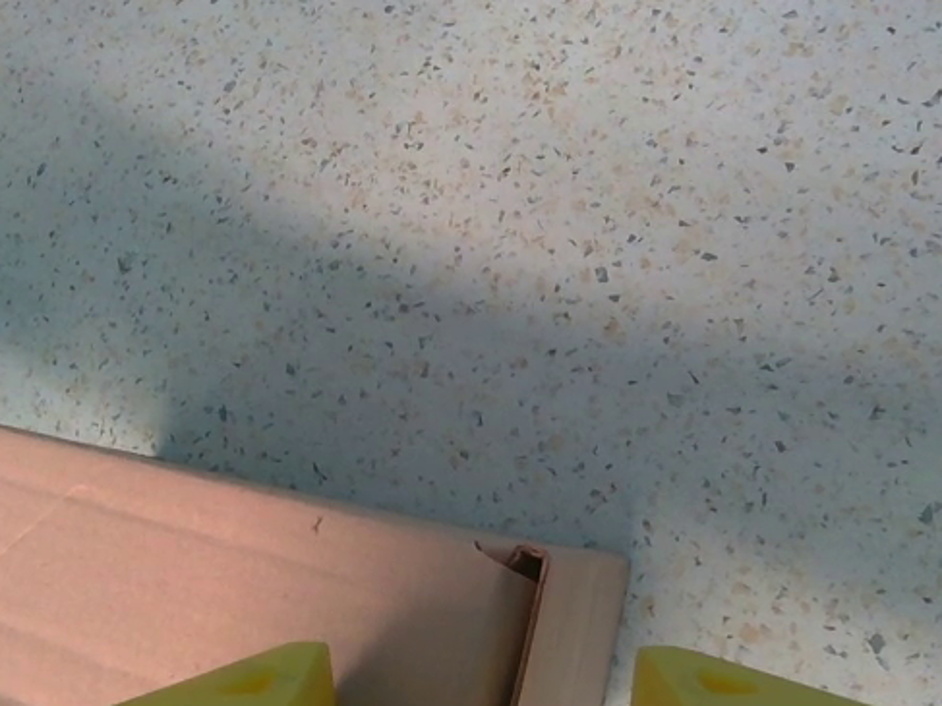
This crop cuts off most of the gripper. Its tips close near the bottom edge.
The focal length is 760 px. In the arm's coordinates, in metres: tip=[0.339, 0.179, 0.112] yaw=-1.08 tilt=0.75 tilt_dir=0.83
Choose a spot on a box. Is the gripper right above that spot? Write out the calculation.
Box: pixel (47, 579)
Going straight down, the gripper lands at: (485, 683)
Offset right in the picture ≈ -0.071 m
Offset up in the picture ≈ 0.013 m
Picture right, in the arm's axes = (cos(yaw), sin(yaw)) = (cos(-1.08), sin(-1.08)) = (0.471, -0.882)
Picture up, in the arm's axes = (-sin(yaw), cos(yaw)) = (0.882, 0.471)
Move = offset right × picture right + offset up × picture up = -0.071 × (0.471, -0.882) + 0.013 × (0.882, 0.471) = (-0.022, 0.069) m
Goal = tip + move = (0.339, 0.179) + (-0.022, 0.069) = (0.317, 0.248) m
Length of the move = √((-0.022)² + 0.069²) = 0.072 m
Lined up (within 0.02 m)? 0.072 ≥ 0.02, so no
